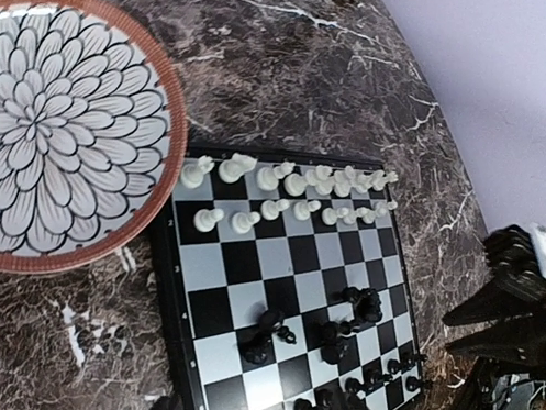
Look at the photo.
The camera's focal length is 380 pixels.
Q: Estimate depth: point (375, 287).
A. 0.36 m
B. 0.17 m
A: A
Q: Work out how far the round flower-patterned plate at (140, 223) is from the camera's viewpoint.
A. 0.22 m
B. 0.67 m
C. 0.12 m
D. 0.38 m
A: A
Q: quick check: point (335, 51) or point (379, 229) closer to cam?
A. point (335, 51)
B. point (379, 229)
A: B
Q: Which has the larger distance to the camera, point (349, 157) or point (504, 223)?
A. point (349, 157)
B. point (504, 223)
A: B
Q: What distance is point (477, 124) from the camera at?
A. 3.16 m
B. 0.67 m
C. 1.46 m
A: B
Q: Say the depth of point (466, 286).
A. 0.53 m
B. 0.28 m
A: A
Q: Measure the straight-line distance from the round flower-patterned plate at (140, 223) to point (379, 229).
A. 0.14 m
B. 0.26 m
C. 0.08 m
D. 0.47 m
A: B
